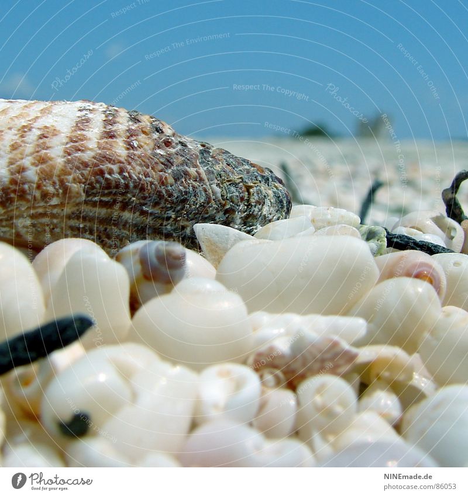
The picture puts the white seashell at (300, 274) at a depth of 8 centimetres.
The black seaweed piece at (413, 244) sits 10 centimetres from the camera.
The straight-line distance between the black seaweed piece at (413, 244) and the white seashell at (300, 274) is 3 centimetres.
